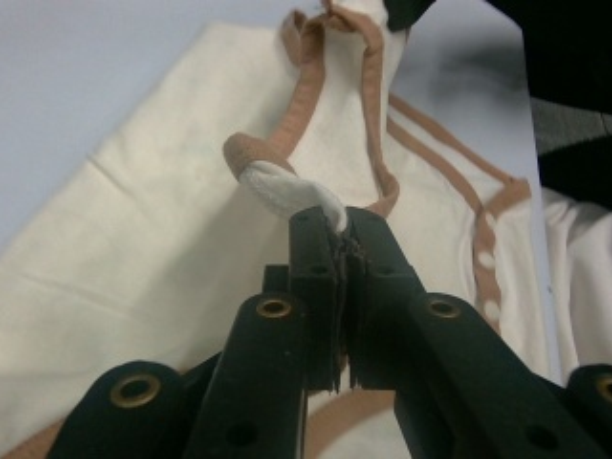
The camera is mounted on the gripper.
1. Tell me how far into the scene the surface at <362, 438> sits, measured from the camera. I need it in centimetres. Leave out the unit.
15.0
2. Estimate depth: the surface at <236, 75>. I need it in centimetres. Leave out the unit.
27.0
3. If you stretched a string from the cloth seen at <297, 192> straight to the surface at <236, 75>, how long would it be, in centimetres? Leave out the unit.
18.1
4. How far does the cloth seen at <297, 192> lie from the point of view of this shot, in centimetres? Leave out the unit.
12.0
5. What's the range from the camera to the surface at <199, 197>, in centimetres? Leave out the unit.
20.3
